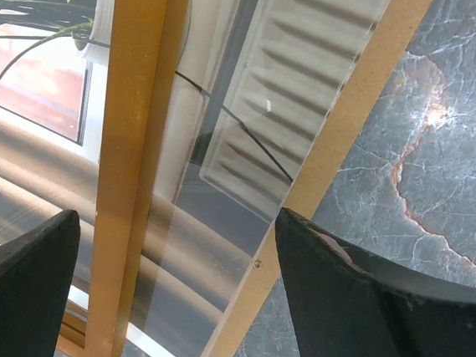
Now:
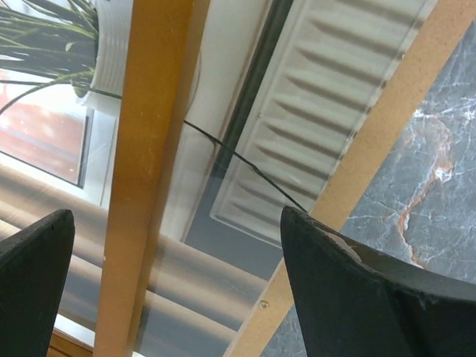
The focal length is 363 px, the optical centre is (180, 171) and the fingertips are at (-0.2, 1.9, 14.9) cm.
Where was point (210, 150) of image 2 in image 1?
[199, 103]
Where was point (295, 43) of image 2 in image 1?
out of view
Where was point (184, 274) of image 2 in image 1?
[174, 240]
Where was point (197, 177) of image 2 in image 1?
[187, 133]
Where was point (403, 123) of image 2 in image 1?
[394, 64]
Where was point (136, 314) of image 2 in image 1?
[127, 278]
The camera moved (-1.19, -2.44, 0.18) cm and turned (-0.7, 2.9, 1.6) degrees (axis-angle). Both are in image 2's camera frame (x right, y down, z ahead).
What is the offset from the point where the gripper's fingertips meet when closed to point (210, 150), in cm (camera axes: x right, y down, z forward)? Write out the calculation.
In image 1: (199, 103)
Lens distortion: small
Without the rotation = (199, 103) rotated by (0.7, -2.9, -1.6) degrees = (179, 98)
Disparity in y = 98 - 150 = -52 px
Pixels from centre = 98 - 171 = -73 px
Depth = (focal length * move down - pixels from centre * move ahead) / disparity = (363 * (-2.44) - (-73) * 0.18) / (-52) = (-885.72 - (-13.14)) / (-52) = -872.58 / (-52) = 16.8 cm
Right of the camera = (x - centre x) * depth / focal length = (210 - 180) * 16.8 / 363 = 1.4 cm
Down from the camera = (y - centre y) * depth / focal length = (150 - 171) * 16.8 / 363 = -1.0 cm
From the fingertips = (right, down, depth) - fingertips = (1.4, -1.0, 16.8) - (-0.2, 1.9, 14.9) = (1.6, -2.9, 1.9) cm
Between the fingers? no
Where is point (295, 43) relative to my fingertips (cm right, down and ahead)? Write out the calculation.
In image 1: out of view, so can't triangulate
Depth by eye ~ 13.0 cm
Right of the camera = (x - centre x) * depth / focal length = (295 - 180) * 13.0 / 363 = 4.1 cm
Down from the camera = (y - centre y) * depth / focal length = (43 - 171) * 13.0 / 363 = -4.6 cm
From the fingertips = (right, down, depth) - fingertips = (4.1, -4.6, 13.0) - (-0.2, 1.9, 14.9) = (4.3, -6.5, -1.9) cm
Between the fingers? no
